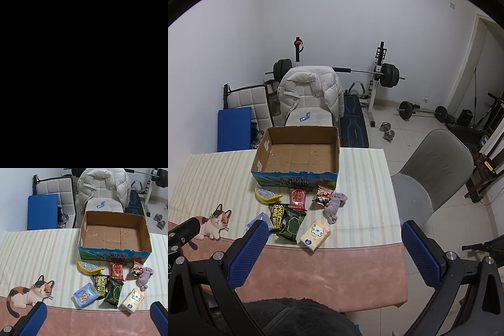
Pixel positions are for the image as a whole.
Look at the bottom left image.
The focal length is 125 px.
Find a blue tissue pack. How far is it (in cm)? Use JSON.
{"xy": [85, 295], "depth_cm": 51.2}
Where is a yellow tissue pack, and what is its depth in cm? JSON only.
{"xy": [131, 300], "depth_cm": 49.5}
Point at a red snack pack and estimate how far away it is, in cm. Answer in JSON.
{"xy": [117, 271], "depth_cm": 57.0}
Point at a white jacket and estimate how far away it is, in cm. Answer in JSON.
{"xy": [121, 182], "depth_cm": 115.6}
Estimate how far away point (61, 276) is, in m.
0.582
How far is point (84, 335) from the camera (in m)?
0.462
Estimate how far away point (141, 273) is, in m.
0.571
